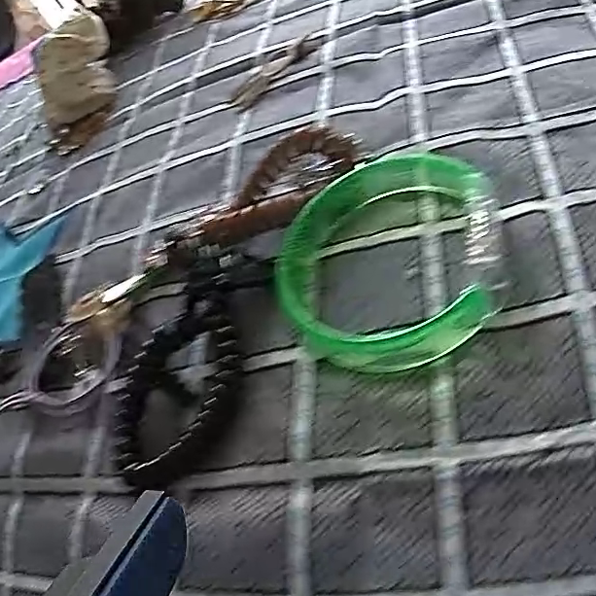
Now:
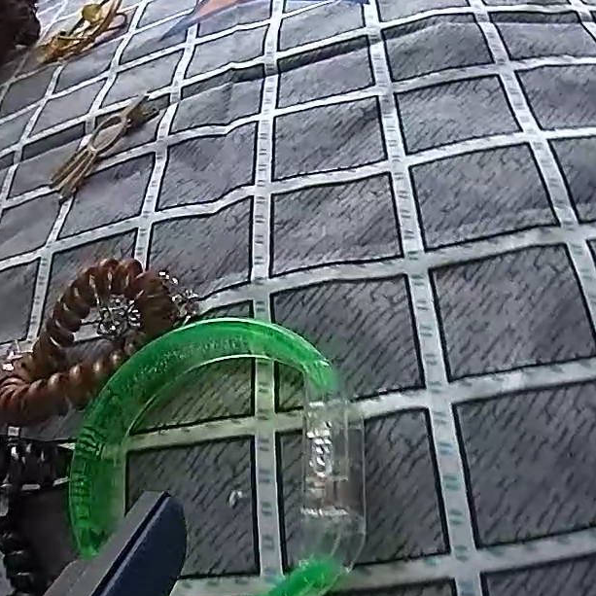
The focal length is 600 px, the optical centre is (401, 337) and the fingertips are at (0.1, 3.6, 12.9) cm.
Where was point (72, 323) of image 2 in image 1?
[271, 178]
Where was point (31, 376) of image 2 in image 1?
[240, 208]
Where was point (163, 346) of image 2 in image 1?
[352, 179]
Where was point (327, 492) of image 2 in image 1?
[487, 247]
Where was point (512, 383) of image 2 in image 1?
out of view
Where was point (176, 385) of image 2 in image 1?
[359, 212]
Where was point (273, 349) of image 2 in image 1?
[438, 177]
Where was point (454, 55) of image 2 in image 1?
[551, 1]
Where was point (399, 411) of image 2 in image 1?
[528, 212]
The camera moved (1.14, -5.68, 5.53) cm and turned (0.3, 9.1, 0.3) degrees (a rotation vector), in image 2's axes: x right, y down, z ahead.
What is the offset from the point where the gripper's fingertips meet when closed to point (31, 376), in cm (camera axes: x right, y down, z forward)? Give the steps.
In image 1: (240, 208)
Lens distortion: too large to triangulate
Depth ~ 15.2 cm
Right of the camera ~ -10.9 cm
Down from the camera ~ 1.2 cm
From the fingertips = (right, down, depth) - fingertips = (-10.9, 1.2, 15.2) - (0.1, 3.6, 12.9) = (-11.0, -2.4, 2.3) cm
Between the fingers? no
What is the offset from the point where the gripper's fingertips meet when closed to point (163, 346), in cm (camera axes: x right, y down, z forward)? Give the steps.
In image 1: (352, 179)
Lens distortion: large, but it has little effect on this depth
Without the rotation = (352, 179) rotated by (-0.3, -9.1, -0.3) degrees = (253, 179)
Parallax in y = 179 - 346 = -167 px
Pixels from centre = 179 - 337 = -158 px
Depth = (focal length * move down - pixels from centre * move ahead) / parallax = (600 * (-5.68) - (-158) * 5.53) / (-167) = (-3408 - (-873.74)) / (-167) = -2534.26 / (-167) = 15.2 cm
Right of the camera ~ -6.4 cm
Down from the camera ~ 0.2 cm
From the fingertips = (right, down, depth) - fingertips = (-6.4, 0.2, 15.2) - (0.1, 3.6, 12.9) = (-6.5, -3.4, 2.3) cm
Between the fingers? no
